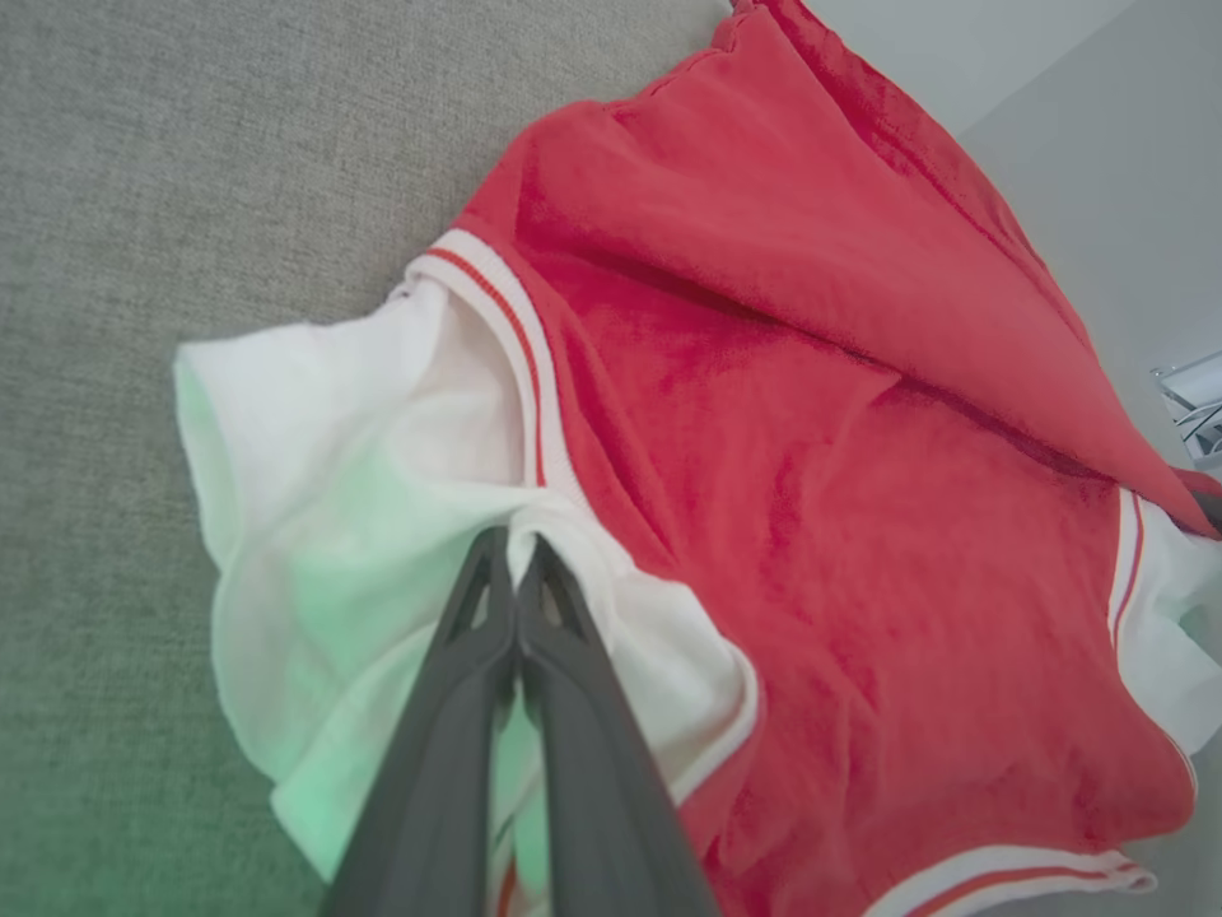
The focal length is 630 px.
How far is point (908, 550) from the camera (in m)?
0.18
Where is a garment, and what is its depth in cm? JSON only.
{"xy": [723, 364], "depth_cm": 16.0}
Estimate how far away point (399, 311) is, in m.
0.11
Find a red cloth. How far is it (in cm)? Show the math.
Position in the image: (859, 447)
Opposite edges: (710, 48), (1012, 843)
Span in the image = sqrt((1012 - 710)^2 + (843 - 48)^2) = 850 px
True span ≈ 26.1 cm
Depth = focal length * true span / span in the image = 630 * 26.1 / 850 = 19.3 cm
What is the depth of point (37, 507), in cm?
9.5
